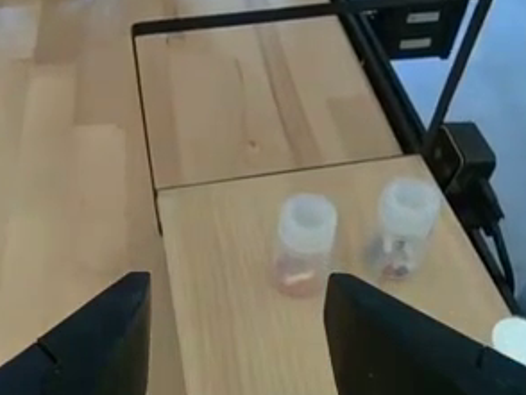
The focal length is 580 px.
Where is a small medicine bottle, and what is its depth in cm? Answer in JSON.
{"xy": [306, 229], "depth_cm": 31.6}
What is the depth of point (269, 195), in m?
0.41
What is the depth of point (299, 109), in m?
0.54
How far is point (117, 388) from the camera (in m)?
0.08
